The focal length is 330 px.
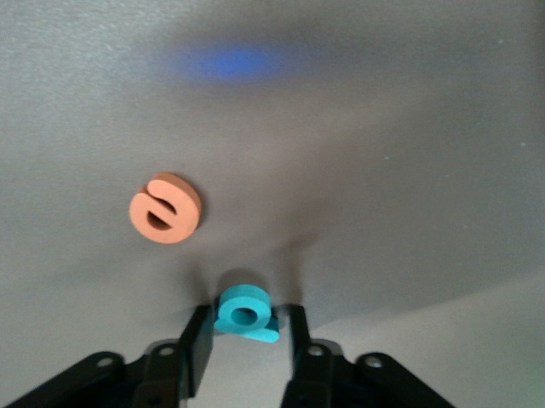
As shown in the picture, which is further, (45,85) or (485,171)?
(485,171)

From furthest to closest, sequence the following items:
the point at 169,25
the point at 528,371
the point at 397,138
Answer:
the point at 528,371, the point at 397,138, the point at 169,25

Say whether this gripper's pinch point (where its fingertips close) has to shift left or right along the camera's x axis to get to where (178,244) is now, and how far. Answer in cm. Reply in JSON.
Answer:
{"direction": "left", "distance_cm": 3.0}

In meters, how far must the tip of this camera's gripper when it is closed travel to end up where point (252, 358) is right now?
0.02

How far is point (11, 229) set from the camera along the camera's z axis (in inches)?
5.18

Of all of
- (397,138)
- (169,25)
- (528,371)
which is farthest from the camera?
(528,371)

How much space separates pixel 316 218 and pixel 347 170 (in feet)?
0.08

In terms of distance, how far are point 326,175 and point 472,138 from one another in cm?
5.7

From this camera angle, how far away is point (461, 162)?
129mm

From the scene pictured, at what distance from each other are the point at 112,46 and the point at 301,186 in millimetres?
80

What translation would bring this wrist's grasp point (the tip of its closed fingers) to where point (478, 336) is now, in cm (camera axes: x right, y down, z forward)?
(11.9, 1.0, 1.0)

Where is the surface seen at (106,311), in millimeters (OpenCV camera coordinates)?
(-79, 50, 152)

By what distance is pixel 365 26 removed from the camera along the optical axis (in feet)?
0.35

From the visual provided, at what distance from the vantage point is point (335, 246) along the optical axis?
0.14 m

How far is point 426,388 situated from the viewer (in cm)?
9.6

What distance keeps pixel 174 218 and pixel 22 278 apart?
0.260 ft

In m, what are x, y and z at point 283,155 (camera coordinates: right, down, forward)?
(0.003, -0.019, 0.124)

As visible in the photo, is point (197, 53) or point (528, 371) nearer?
point (197, 53)

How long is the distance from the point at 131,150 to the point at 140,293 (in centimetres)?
6.7

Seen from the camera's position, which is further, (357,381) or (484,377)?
(484,377)

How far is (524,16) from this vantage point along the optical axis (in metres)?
0.11

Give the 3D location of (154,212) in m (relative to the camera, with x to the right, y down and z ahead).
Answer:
(-0.045, 0.003, 0.122)

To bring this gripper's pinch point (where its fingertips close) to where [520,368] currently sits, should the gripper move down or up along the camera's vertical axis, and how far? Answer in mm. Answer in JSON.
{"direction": "down", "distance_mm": 34}

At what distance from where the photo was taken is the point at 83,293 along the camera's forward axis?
14.7 centimetres

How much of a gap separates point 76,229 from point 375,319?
14.3 cm

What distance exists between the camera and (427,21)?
0.11 m

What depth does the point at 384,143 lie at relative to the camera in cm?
12.3
